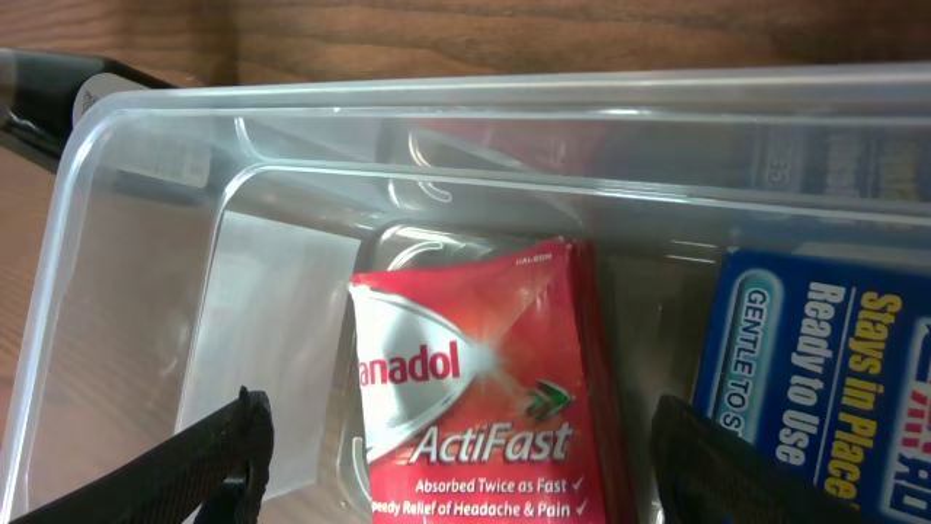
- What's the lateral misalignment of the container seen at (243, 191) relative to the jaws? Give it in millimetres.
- 61 millimetres left.
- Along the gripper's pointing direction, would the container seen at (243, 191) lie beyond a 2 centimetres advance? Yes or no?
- Yes.
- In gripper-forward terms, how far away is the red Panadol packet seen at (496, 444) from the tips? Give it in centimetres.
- 1.3 centimetres.
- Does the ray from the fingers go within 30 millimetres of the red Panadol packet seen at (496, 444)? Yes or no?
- Yes.
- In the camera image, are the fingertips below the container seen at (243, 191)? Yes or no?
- Yes.
